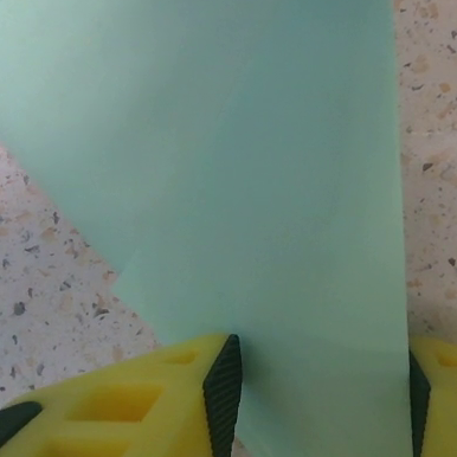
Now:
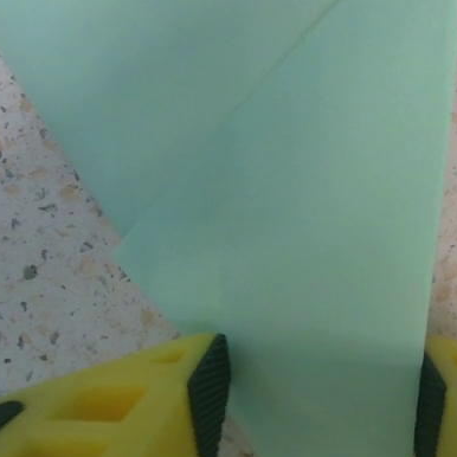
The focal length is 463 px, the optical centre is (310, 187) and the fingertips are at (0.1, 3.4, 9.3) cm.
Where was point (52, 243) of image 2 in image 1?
[37, 282]
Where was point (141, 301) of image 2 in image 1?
[112, 338]
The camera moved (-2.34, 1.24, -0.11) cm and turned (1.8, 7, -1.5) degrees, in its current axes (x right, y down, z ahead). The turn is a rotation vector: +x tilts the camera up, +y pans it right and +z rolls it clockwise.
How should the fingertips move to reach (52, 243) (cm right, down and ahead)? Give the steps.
Same point in image 1: (37, 282)
Lens distortion: small
Corrected for the turn = (37, 282) rotated by (-1.8, -7, 1.5) degrees = (-51, 298)
Parallax in x = -51 − 52 = -103 px
Pixels from centre = -51 − 310 = -361 px
Depth = (focal length × move right − pixels from centre × move ahead) ÷ parallax = (463 × (-2.34) − (-361) × (-0.11)) ÷ (-103) = (-1083.42 − 39.71) ÷ (-103) = -1123.13 ÷ (-103) = 10.9 cm
Right of the camera = (x − centre x) × depth ÷ focal length = (52 − 310) × 10.9 ÷ 463 = -6.1 cm
Down from the camera = (y − centre y) × depth ÷ focal length = (243 − 187) × 10.9 ÷ 463 = 1.3 cm
From the fingertips = (right, down, depth) − fingertips = (-6.1, 1.3, 10.9) − (0.1, 3.4, 9.3) = (-6.2, -2.1, 1.6) cm
Between the fingers? no
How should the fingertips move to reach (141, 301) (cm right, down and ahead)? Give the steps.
Same point in image 1: (112, 338)
Lens distortion: small
Corrected for the turn = (112, 338) rotated by (-1.8, -7, 1.5) degrees = (34, 358)
Parallax in x = 34 − 141 = -107 px
Pixels from centre = 34 − 310 = -276 px
Depth = (focal length × move right − pixels from centre × move ahead) ÷ parallax = (463 × (-2.34) − (-276) × (-0.11)) ÷ (-107) = (-1083.42 − 30.36) ÷ (-107) = -1113.78 ÷ (-107) = 10.4 cm
Right of the camera = (x − centre x) × depth ÷ focal length = (141 − 310) × 10.4 ÷ 463 = -3.8 cm
Down from the camera = (y − centre y) × depth ÷ focal length = (301 − 187) × 10.4 ÷ 463 = 2.6 cm
From the fingertips = (right, down, depth) − fingertips = (-3.8, 2.6, 10.4) − (0.1, 3.4, 9.3) = (-3.9, -0.8, 1.1) cm
Between the fingers? maybe
